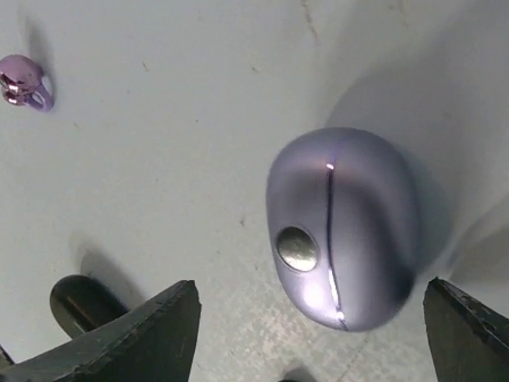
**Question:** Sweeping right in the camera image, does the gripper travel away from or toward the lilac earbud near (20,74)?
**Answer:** away from

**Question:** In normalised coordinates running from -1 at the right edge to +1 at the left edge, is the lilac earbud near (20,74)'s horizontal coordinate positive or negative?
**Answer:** positive

